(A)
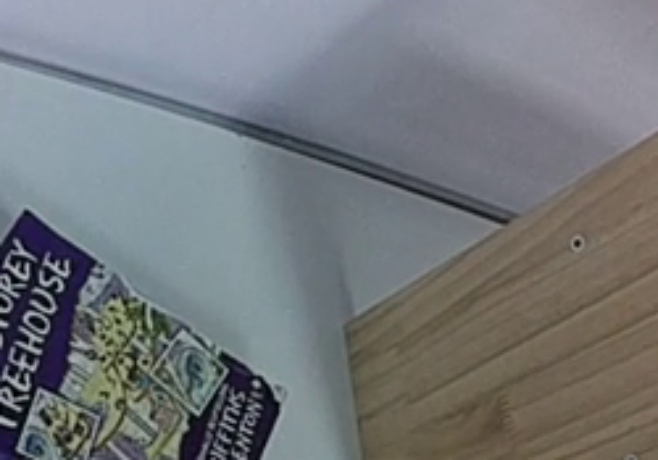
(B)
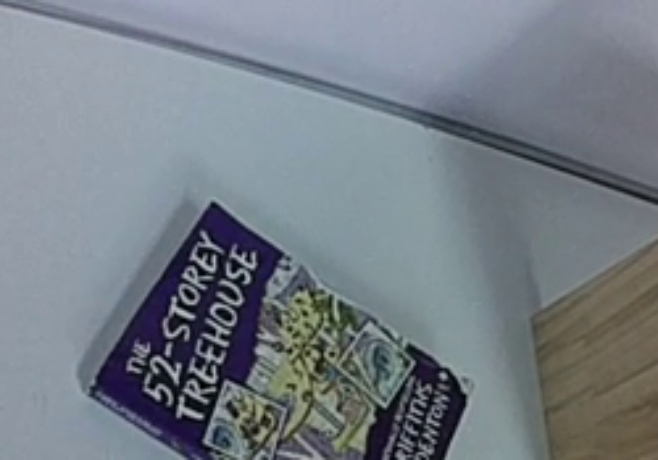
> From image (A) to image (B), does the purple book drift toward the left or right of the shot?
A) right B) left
A)
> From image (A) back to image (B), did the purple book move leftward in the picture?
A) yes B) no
B)
